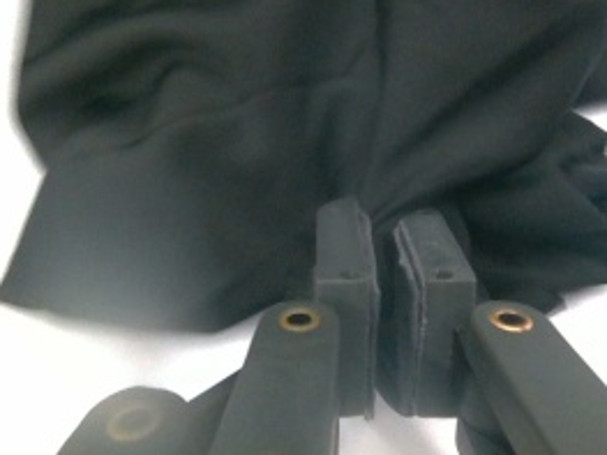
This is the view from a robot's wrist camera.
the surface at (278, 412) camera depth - 5.8 cm
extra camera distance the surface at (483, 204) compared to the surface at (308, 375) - 5.7 cm
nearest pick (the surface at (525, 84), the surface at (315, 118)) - the surface at (525, 84)
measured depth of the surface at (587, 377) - 6.0 cm
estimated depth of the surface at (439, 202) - 12.2 cm
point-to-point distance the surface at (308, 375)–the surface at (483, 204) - 7.5 cm
